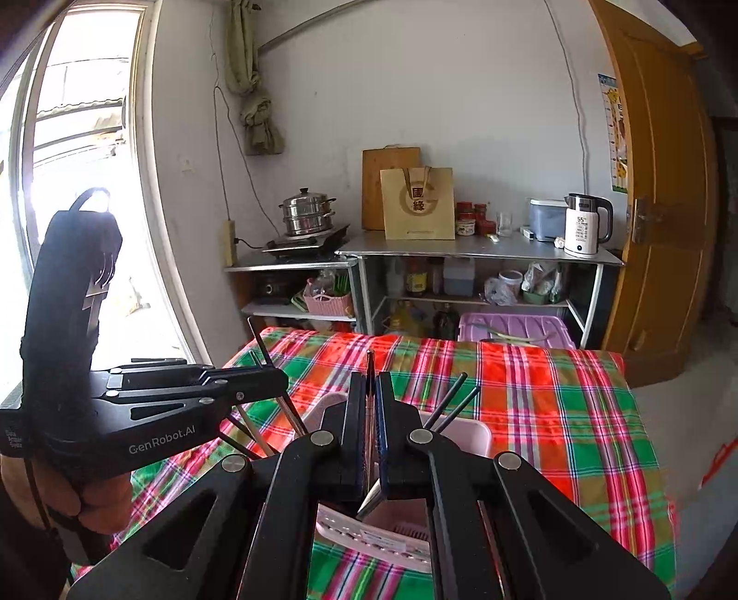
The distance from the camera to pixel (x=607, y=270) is 84 centimeters.
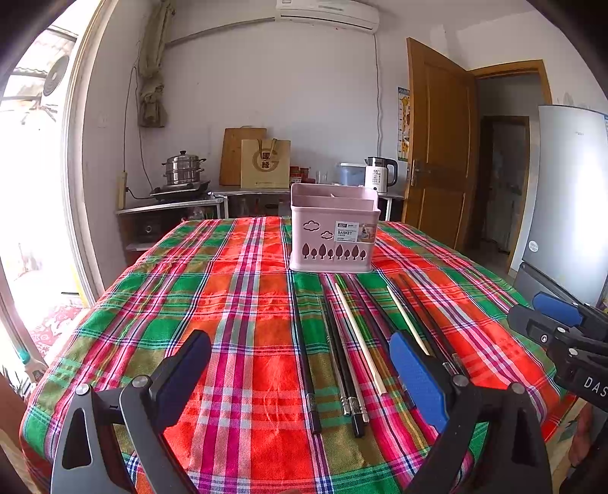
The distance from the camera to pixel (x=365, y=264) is 39 centimeters.
